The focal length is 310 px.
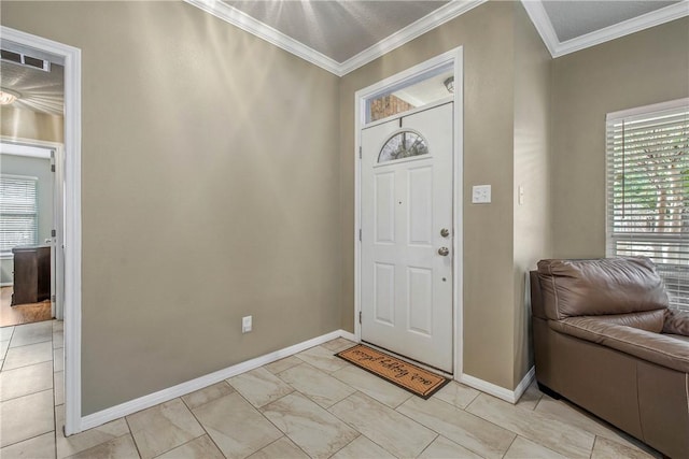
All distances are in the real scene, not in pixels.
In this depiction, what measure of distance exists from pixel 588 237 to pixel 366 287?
1926 millimetres

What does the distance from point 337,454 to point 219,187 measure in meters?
1.85

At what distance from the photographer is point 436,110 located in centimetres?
238

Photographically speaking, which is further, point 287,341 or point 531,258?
point 287,341

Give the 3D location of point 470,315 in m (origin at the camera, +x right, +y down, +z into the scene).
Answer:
(0.92, 0.62, 2.21)

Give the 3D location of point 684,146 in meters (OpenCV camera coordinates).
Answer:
(2.44, -0.60, 2.20)

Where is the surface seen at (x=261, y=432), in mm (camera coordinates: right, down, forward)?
(-469, 1144, 1721)

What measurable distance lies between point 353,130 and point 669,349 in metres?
2.63

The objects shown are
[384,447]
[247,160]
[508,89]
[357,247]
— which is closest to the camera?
[384,447]

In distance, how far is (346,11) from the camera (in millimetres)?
2254

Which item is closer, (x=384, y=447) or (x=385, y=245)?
(x=384, y=447)

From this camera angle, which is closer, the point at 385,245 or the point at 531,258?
the point at 531,258

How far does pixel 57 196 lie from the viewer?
3863mm

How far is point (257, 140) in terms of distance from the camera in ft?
8.13

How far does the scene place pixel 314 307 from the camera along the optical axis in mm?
2932

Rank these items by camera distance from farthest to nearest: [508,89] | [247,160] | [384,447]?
[247,160] → [508,89] → [384,447]

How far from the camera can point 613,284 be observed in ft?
6.66

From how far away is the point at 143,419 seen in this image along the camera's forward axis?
6.00 feet

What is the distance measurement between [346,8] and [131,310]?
252 centimetres

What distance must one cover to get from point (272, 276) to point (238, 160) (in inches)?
38.9

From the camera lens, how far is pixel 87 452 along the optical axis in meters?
1.57

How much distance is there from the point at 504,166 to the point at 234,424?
233 cm

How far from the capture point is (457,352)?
7.48ft
